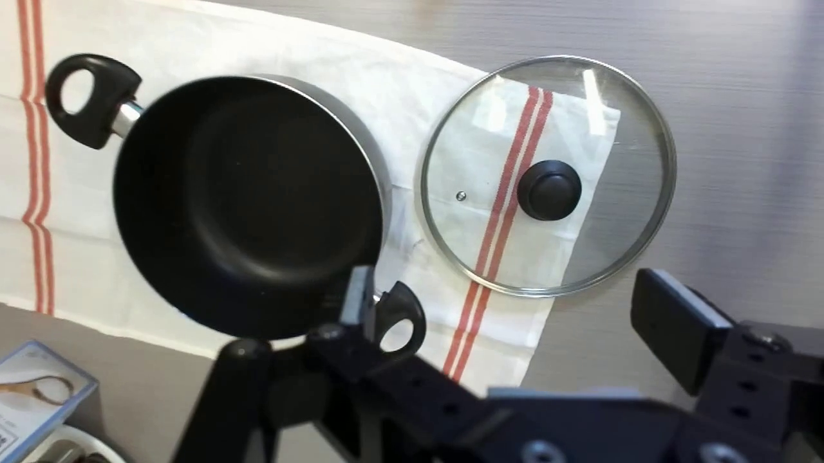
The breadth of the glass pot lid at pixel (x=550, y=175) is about 252 mm.
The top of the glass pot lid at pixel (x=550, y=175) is 58 mm above the table.
